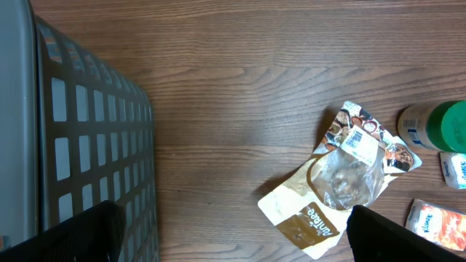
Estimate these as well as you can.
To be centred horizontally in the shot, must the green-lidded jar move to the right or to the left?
left
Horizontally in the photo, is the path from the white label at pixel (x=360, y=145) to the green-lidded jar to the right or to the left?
right
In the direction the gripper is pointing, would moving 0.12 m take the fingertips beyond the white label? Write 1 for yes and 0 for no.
0
